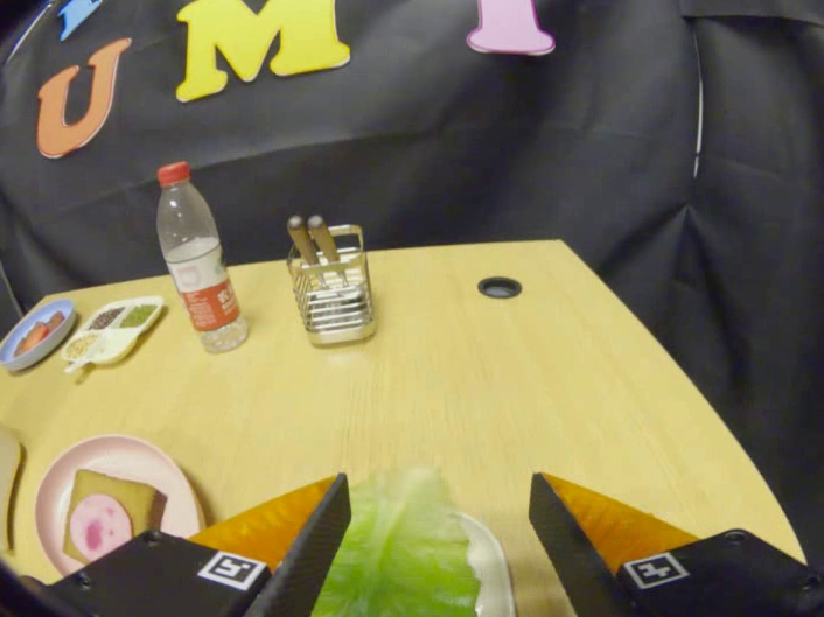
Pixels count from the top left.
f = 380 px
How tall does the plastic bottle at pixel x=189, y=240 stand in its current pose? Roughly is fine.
23 centimetres
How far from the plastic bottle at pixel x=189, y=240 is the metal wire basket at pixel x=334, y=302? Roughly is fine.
17 centimetres
